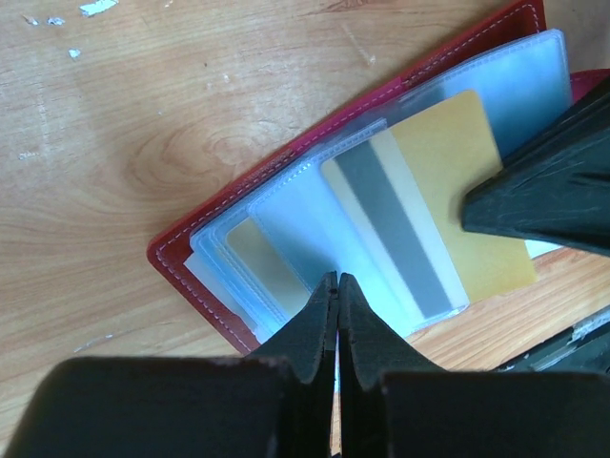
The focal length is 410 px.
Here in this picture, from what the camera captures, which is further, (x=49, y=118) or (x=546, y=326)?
(x=546, y=326)

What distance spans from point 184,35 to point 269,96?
29mm

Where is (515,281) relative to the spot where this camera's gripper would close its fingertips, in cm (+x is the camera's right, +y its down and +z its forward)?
(7.0, 0.1, 0.4)

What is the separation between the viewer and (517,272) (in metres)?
0.15

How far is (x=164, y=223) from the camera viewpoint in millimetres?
135

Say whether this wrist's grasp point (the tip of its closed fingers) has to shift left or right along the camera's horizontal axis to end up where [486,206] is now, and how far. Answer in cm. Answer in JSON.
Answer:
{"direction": "right", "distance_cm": 4.8}

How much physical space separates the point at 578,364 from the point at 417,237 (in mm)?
202

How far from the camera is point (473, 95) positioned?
4.95 inches

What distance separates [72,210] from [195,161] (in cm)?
3.7

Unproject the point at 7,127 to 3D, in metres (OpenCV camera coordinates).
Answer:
(-0.076, -0.026, 0.112)

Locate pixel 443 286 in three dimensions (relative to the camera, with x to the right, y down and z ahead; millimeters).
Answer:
(54, 23, 157)

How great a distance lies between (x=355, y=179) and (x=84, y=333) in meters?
0.10

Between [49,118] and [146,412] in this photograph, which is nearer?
[146,412]

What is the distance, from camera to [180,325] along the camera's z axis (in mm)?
151

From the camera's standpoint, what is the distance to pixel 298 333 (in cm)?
9.0

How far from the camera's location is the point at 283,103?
132mm

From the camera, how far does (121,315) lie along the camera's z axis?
0.468 feet

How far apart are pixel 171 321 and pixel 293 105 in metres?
0.09

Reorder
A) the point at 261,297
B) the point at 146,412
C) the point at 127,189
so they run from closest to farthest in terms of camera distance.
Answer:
the point at 146,412
the point at 127,189
the point at 261,297

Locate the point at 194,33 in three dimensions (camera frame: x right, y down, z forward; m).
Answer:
(-0.030, -0.054, 0.117)

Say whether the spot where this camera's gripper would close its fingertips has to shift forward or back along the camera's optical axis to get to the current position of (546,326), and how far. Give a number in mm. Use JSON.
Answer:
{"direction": "forward", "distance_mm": 84}

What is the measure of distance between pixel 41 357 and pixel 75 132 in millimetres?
75

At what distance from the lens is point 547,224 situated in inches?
5.10

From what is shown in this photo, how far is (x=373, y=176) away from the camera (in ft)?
0.45

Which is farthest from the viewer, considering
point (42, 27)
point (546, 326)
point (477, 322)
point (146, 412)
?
point (546, 326)

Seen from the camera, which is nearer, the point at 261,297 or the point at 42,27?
the point at 42,27

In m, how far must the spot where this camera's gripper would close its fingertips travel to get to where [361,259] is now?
0.01
